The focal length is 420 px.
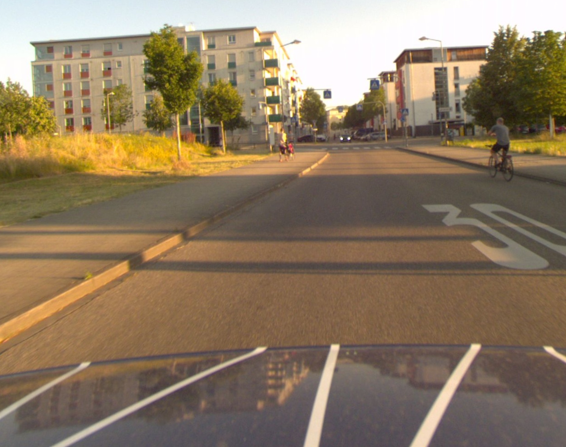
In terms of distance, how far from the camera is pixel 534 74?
2654cm

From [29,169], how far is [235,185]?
7.21 meters

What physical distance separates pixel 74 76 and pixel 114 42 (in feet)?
26.9

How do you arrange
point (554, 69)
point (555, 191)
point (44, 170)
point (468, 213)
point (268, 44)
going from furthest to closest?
point (268, 44) > point (554, 69) > point (44, 170) > point (555, 191) > point (468, 213)

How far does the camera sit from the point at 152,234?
715 cm

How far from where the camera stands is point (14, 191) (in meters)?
13.7

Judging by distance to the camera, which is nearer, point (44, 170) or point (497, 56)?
point (44, 170)

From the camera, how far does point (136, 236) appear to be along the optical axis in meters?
7.14

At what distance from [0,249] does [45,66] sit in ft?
242

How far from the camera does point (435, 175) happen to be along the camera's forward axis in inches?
553

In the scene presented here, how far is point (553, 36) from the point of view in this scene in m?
25.1

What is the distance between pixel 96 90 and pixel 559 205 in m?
71.7

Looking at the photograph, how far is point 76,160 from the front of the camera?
55.2 feet

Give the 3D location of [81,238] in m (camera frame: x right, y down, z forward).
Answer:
(-3.09, 0.16, 7.19)

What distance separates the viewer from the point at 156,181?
14.9m

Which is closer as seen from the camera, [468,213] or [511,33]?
[468,213]

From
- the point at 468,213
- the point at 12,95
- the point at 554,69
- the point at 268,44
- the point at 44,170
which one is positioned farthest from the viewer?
the point at 268,44

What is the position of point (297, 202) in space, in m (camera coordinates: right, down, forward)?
(0.40, -0.54, 10.13)

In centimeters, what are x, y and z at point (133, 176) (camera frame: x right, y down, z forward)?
(-537, -181, 1612)

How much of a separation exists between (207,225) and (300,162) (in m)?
13.8

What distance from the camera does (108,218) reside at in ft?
28.8

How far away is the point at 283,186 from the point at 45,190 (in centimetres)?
715
